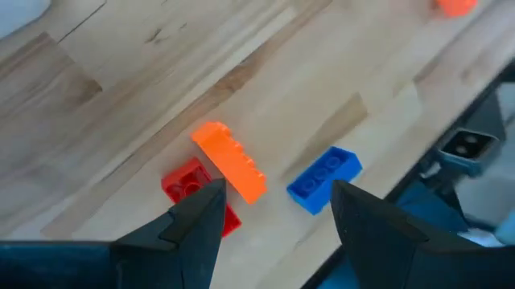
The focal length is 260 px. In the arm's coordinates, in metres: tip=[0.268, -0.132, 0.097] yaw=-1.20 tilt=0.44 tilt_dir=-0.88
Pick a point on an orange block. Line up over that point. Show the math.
Orange block: at (231, 161)
Going straight down, the gripper lands at: (225, 150)
Offset right in the picture ~ 0.005 m
Offset up in the picture ~ -0.008 m
Picture right, in the arm's axes = (cos(yaw), sin(yaw)) = (cos(-1.20), sin(-1.20)) = (0.362, -0.932)
Picture up, in the arm's axes = (-sin(yaw), cos(yaw)) = (0.932, 0.362)
Move = offset right * picture right + offset up * picture up = 0.005 * (0.362, -0.932) + (-0.008) * (0.932, 0.362) = (-0.006, -0.008) m
Goal = tip + move = (0.268, -0.132) + (-0.006, -0.008) = (0.262, -0.140) m
Distance to move = sqrt((-0.006)**2 + (-0.008)**2) = 0.010 m
Lined up before moving (within 0.02 m)? 0.010 < 0.02, so yes
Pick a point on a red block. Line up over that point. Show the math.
Red block: at (191, 184)
Going straight down, the gripper lands at: (225, 150)
Offset right in the picture ~ -0.023 m
Offset up in the picture ~ -0.025 m
Picture right, in the arm's axes = (cos(yaw), sin(yaw)) = (cos(-1.20), sin(-1.20)) = (0.362, -0.932)
Picture up, in the arm's axes = (-sin(yaw), cos(yaw)) = (0.932, 0.362)
Move = offset right * picture right + offset up * picture up = -0.023 * (0.362, -0.932) + (-0.025) * (0.932, 0.362) = (-0.032, 0.012) m
Goal = tip + move = (0.268, -0.132) + (-0.032, 0.012) = (0.236, -0.120) m
Distance to move = sqrt((-0.032)**2 + 0.012**2) = 0.034 m
Lined up before moving (within 0.02 m)? 0.034 >= 0.02, so no
